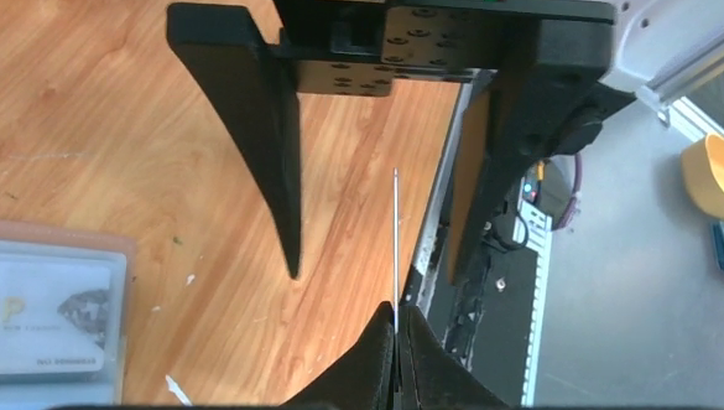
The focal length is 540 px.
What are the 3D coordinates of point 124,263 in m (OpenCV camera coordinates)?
(-0.129, 0.032, 0.301)

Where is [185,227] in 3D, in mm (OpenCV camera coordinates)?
(-109, 14, 341)

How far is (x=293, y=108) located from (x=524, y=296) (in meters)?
0.307

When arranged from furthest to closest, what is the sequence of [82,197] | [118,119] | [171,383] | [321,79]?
[118,119]
[82,197]
[171,383]
[321,79]

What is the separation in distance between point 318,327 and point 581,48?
0.260 m

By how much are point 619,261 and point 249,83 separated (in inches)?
18.99

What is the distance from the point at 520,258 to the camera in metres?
0.458

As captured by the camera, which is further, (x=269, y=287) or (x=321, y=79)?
(x=269, y=287)

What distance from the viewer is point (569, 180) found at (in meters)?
0.543

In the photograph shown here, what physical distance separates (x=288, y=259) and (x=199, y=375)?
133 millimetres

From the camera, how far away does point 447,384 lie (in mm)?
84

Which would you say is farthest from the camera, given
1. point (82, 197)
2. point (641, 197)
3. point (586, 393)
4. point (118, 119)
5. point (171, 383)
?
point (641, 197)

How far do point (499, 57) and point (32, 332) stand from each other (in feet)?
0.821

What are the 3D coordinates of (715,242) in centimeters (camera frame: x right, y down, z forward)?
(44.0, 4.5, 62.7)

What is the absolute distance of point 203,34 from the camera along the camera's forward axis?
0.138 metres

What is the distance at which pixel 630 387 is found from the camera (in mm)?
456

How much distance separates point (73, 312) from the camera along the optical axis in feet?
0.909

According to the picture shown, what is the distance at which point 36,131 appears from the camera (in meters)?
0.327

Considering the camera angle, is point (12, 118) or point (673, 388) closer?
point (12, 118)

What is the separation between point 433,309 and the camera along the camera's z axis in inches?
15.71

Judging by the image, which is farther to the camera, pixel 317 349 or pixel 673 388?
pixel 673 388

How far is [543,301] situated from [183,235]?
0.980ft

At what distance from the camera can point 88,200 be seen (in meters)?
0.323
